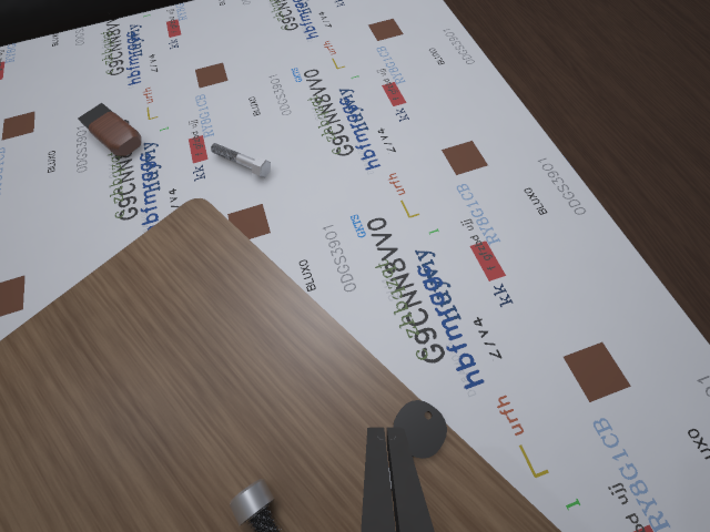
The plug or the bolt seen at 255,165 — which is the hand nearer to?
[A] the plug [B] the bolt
B
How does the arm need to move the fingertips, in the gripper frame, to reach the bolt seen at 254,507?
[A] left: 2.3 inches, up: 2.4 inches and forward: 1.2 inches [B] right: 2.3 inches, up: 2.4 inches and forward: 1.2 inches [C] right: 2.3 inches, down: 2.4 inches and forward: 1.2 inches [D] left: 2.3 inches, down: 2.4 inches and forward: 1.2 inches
D
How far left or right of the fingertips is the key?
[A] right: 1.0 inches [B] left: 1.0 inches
A
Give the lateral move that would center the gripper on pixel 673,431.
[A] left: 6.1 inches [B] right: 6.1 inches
B
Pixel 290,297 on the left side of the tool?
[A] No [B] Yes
B
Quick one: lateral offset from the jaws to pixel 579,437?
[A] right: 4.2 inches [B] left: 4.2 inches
A
